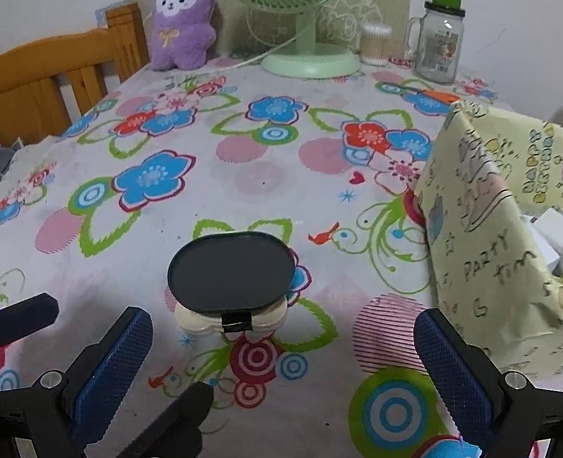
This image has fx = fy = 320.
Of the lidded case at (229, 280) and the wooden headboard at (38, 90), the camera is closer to the lidded case.
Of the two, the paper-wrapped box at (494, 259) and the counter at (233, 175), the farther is the counter.
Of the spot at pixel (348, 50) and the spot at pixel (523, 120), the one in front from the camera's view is the spot at pixel (523, 120).
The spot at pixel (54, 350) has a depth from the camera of 169 mm.
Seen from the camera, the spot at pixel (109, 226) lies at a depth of 250 mm.
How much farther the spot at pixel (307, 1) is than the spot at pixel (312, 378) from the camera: 203 mm.
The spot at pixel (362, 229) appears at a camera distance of 240 mm.
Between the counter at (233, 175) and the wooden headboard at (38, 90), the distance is 786 mm.
